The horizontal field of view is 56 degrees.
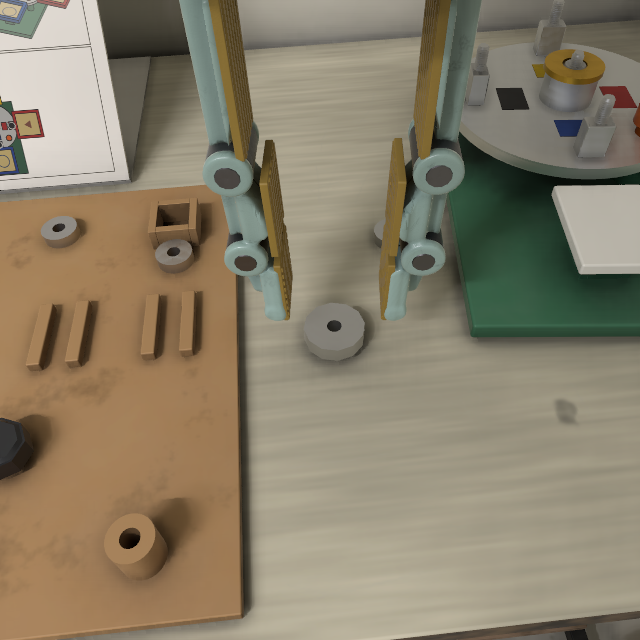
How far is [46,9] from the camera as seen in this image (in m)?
0.415

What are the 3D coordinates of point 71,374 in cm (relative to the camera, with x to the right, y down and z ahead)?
(-14.3, 3.1, 34.5)

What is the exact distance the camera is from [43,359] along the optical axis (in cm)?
34.8

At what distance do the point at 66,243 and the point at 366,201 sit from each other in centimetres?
21.3

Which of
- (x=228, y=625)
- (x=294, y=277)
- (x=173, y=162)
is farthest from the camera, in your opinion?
(x=173, y=162)

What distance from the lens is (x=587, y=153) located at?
1.264 feet

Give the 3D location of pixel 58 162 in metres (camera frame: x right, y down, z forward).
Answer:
(-0.196, -0.118, 0.451)

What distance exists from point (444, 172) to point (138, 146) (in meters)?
0.332

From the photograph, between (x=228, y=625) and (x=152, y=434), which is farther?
(x=152, y=434)

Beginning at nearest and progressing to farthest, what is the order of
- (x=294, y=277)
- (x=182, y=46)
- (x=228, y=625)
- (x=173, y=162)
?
(x=228, y=625)
(x=294, y=277)
(x=173, y=162)
(x=182, y=46)

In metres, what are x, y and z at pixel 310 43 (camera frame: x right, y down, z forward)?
(-0.010, -0.278, 0.603)

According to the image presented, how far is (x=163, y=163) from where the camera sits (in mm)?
479

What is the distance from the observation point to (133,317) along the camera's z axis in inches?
14.56

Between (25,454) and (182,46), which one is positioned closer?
(25,454)

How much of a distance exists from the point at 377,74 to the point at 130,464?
1.367 ft

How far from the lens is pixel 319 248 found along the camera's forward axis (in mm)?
414

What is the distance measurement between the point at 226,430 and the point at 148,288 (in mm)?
119

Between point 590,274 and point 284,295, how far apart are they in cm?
19.4

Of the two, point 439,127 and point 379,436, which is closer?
point 439,127

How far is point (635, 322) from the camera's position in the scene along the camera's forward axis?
349mm

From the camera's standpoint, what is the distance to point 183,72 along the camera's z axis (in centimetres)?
56.7

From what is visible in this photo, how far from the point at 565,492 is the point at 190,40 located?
0.266 metres

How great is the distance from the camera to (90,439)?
318 millimetres
